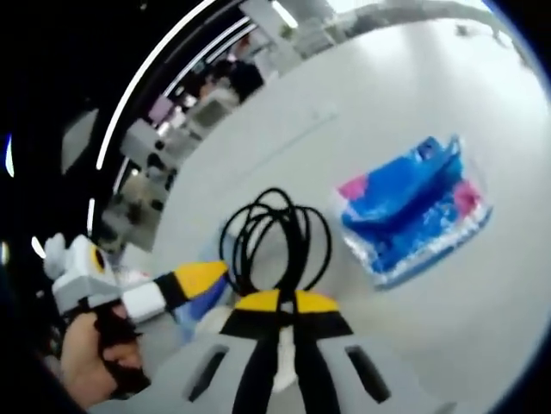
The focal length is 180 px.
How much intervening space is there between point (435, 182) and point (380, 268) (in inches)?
3.25

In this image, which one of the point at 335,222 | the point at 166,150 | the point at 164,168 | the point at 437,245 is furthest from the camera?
the point at 164,168

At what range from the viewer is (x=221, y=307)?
0.478 feet

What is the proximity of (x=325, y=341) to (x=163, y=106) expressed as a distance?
3.57 meters

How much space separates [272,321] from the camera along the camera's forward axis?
70mm

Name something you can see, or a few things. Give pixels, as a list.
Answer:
- cable (275,233)

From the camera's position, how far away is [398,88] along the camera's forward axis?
21.2 centimetres

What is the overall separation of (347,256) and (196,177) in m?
0.56

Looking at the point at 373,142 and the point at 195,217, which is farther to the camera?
the point at 195,217

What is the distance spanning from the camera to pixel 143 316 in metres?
0.08

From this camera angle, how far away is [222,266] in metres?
0.13

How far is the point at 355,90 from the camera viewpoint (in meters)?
0.28

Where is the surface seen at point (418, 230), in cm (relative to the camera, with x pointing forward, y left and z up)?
(11.9, -11.1, -1.7)

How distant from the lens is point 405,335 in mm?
91

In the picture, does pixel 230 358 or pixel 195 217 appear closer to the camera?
pixel 230 358

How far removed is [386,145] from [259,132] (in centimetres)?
31.8

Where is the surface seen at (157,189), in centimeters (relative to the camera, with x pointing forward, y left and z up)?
(357.8, 299.6, 50.3)

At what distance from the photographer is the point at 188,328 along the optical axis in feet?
0.72
